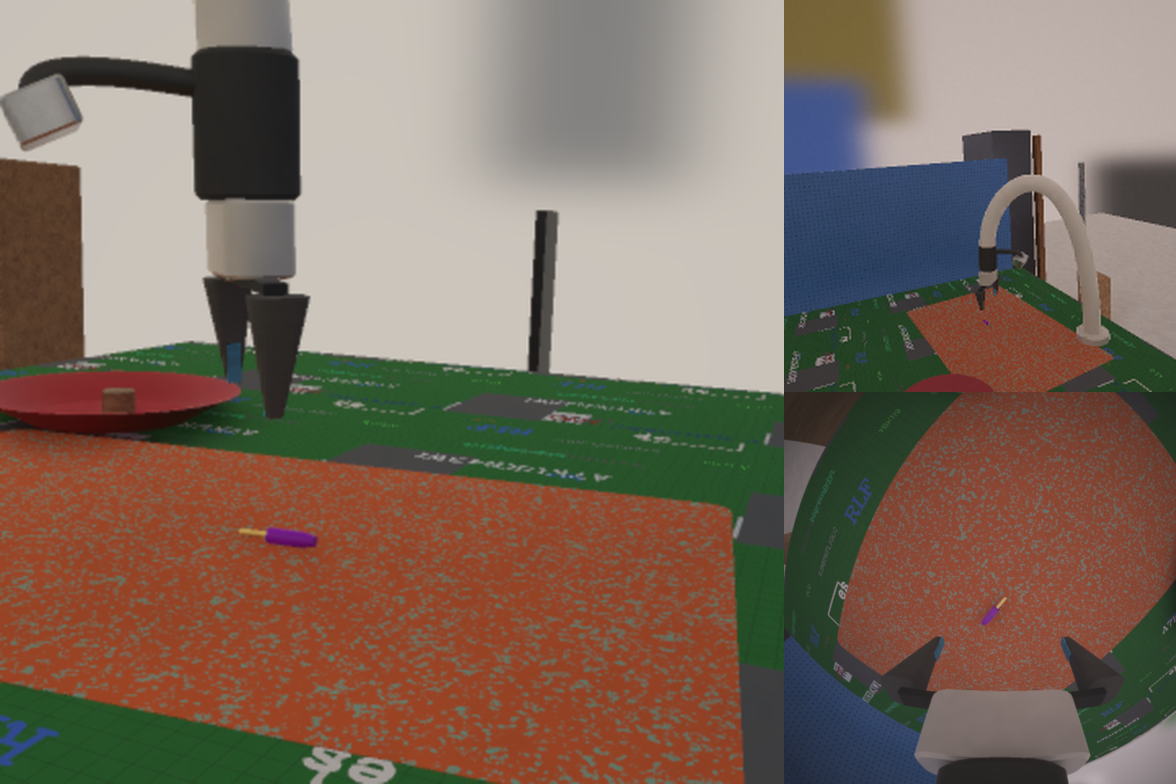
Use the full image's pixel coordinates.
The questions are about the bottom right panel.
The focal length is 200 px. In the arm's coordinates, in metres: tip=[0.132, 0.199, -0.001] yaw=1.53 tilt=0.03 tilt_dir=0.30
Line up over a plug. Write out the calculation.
Plug: at (992, 612)
Going straight down, the gripper lands at: (1001, 602)
Error right in the image ≈ -0.011 m
Error up in the image ≈ -0.012 m
Image right, in the arm's axes = (cos(yaw), sin(yaw)) = (cos(1.53), sin(1.53)) = (0.041, 0.999)
Image up, in the arm's axes = (-sin(yaw), cos(yaw)) = (-0.999, 0.041)
Move = error right · image right + error up · image up = -0.011 · (0.041, 0.999) + (-0.012) · (-0.999, 0.041) = (0.012, -0.011) m
Target = tip + move = (0.132, 0.199) + (0.012, -0.011) = (0.144, 0.188) m
Distance to move = √(0.012² + (-0.011)²) = 0.016 m
Already lined up (within 0.02 m)? 0.016 < 0.02, so yes
